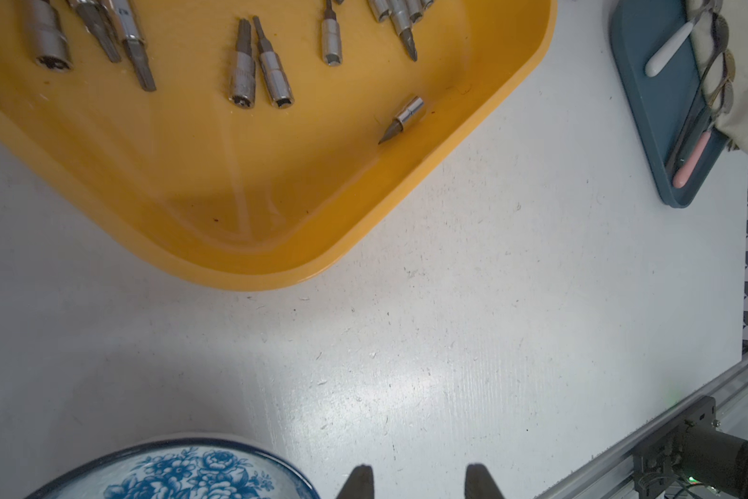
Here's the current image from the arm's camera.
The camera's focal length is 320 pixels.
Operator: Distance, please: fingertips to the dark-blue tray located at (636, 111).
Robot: 42.7cm
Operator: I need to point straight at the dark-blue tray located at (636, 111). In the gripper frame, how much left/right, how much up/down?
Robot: right by 26.4cm and up by 8.8cm
